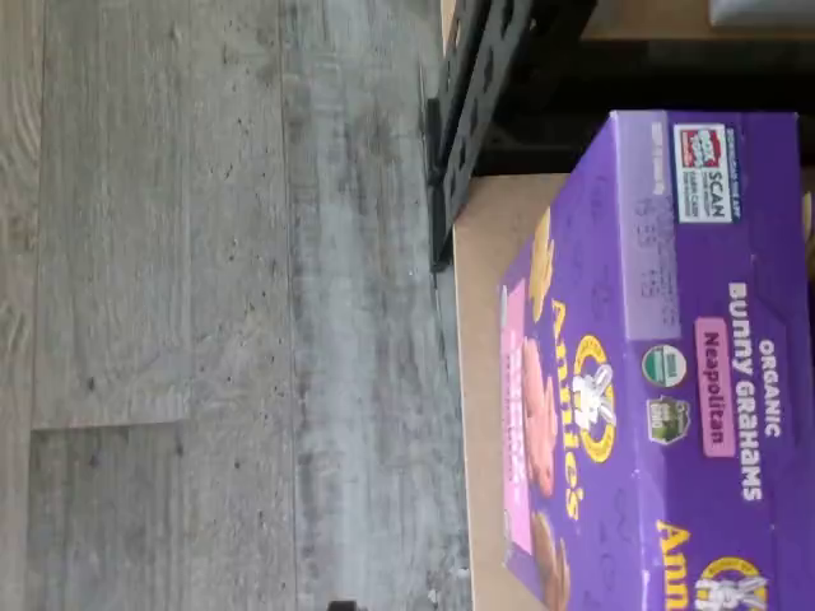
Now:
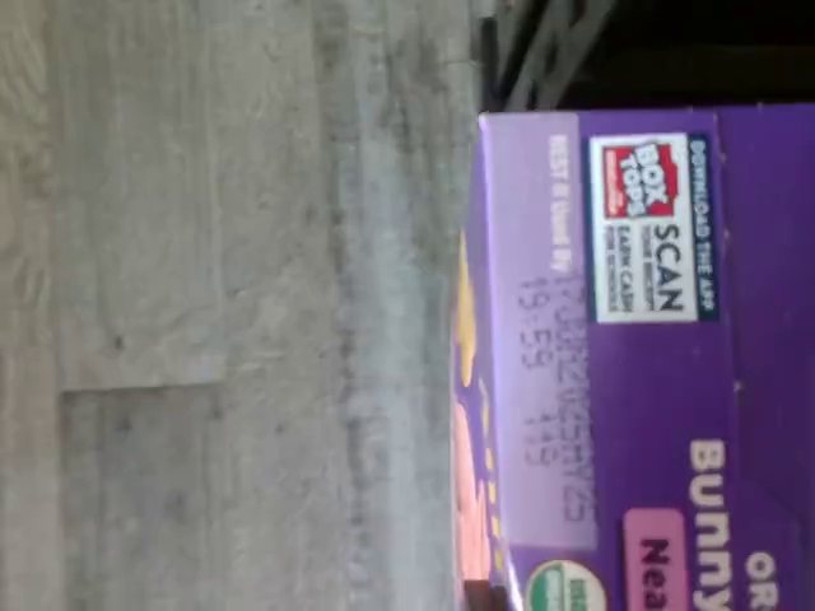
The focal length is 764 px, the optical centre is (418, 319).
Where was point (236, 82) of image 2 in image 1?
[210, 151]
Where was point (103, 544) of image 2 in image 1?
[66, 574]
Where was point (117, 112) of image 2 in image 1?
[102, 177]
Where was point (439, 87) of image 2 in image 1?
[391, 157]
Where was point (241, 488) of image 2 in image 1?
[200, 520]
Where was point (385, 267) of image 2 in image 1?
[341, 315]
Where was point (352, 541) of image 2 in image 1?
[303, 572]
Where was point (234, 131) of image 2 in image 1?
[207, 194]
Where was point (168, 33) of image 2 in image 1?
[151, 110]
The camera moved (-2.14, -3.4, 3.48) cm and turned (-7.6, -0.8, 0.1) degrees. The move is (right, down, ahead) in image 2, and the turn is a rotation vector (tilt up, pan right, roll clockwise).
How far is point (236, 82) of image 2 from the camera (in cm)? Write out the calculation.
Match in image 1: (210, 151)
Lens distortion: small
Corrected for the turn = (210, 151) rotated by (7.6, 0.8, -0.1) degrees = (213, 42)
Disparity in y = 42 - 82 = -40 px
Pixels from centre = 42 - 319 = -277 px
Depth = (focal length * move down - pixels from centre * move ahead) / disparity = (764 * (-3.4) - (-277) * 3.48) / (-40) = (-2597.6 - (-963.96)) / (-40) = -1633.64 / (-40) = 40.8 cm
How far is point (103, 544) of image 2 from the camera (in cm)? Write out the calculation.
Match in image 1: (66, 574)
Lens distortion: small
Corrected for the turn = (66, 574) rotated by (7.6, 0.8, -0.1) degrees = (91, 465)
Disparity in y = 465 - 544 = -79 px
Pixels from centre = 465 - 319 = 146 px
Depth = (focal length * move down - pixels from centre * move ahead) / disparity = (764 * (-3.4) - 146 * 3.48) / (-79) = (-2597.6 - 508.08) / (-79) = -3105.68 / (-79) = 39.3 cm
